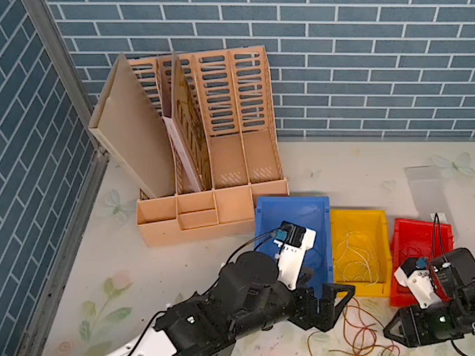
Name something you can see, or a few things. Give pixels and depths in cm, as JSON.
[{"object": "beige folder board", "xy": [126, 115], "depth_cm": 99.0}, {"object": "peach desk file organizer", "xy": [229, 94], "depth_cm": 111.9}, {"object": "pink framed printed board", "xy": [182, 126], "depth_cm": 90.6}]
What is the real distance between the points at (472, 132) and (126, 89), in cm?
90.0
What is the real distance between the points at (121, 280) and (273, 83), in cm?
57.3
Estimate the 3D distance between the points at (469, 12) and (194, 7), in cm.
59.0
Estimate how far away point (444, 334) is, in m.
0.738
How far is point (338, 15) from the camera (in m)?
0.994
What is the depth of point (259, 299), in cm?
57.5
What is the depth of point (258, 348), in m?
0.880
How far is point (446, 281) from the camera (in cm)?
70.8
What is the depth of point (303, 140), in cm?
126.6
